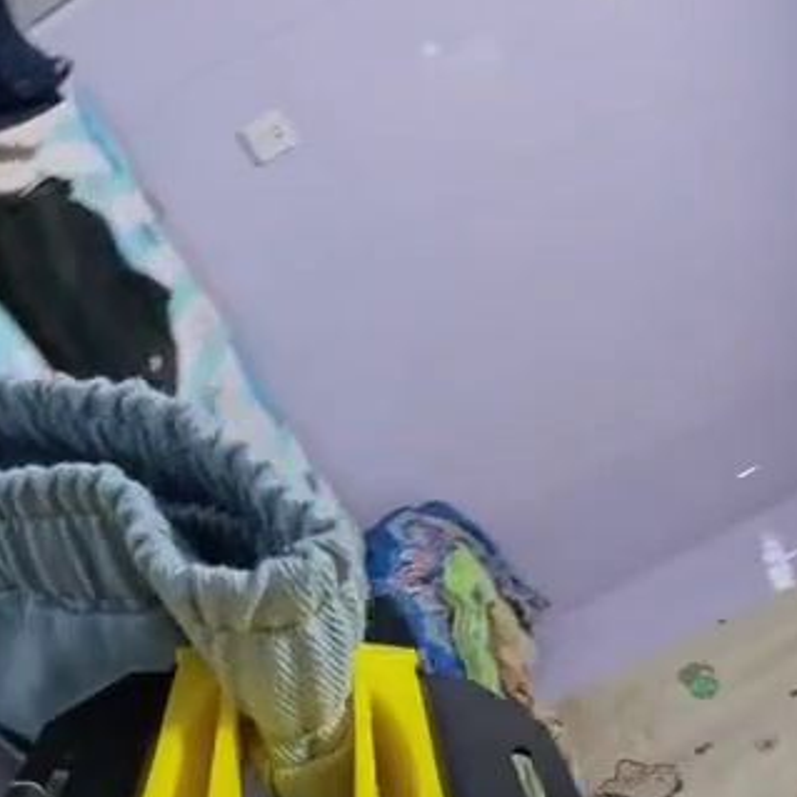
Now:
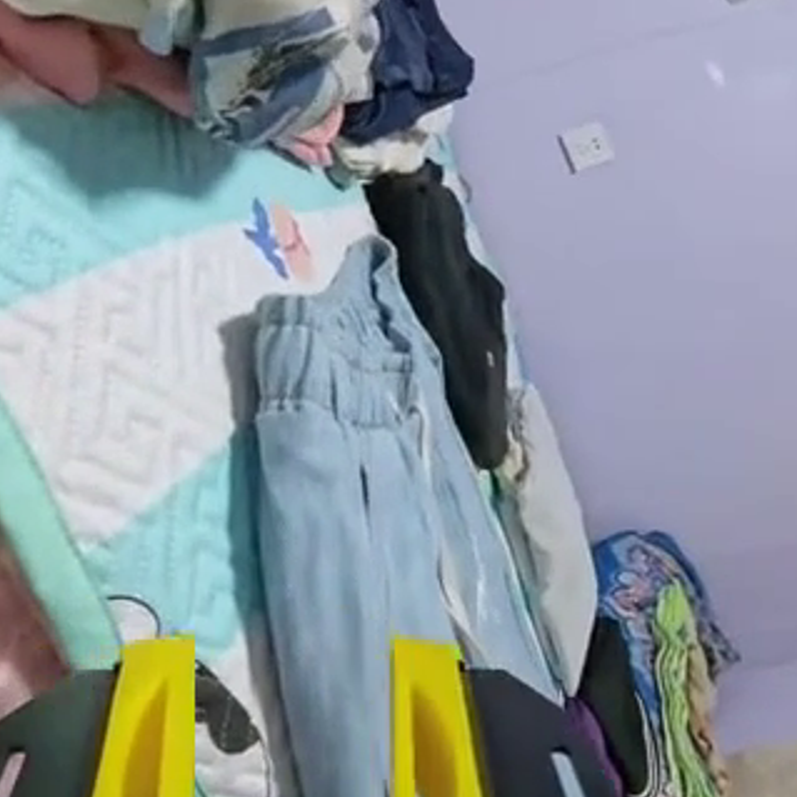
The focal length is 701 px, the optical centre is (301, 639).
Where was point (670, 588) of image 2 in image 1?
[456, 553]
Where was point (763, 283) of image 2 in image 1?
[475, 228]
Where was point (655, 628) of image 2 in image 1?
[446, 596]
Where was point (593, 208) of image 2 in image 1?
[286, 195]
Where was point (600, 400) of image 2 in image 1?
[339, 385]
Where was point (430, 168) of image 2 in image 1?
[52, 184]
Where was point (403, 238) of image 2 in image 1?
out of view
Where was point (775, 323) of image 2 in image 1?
[497, 265]
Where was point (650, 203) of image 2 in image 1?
[343, 176]
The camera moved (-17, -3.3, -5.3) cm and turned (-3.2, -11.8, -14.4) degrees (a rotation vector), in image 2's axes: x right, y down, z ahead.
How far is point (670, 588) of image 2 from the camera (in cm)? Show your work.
Same point in image 1: (456, 553)
Lens distortion: too large to triangulate
Depth by eye ≈ 170.9 cm
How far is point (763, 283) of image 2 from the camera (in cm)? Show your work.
Same point in image 1: (475, 228)
Lens distortion: too large to triangulate
Depth by eye ≈ 136.4 cm
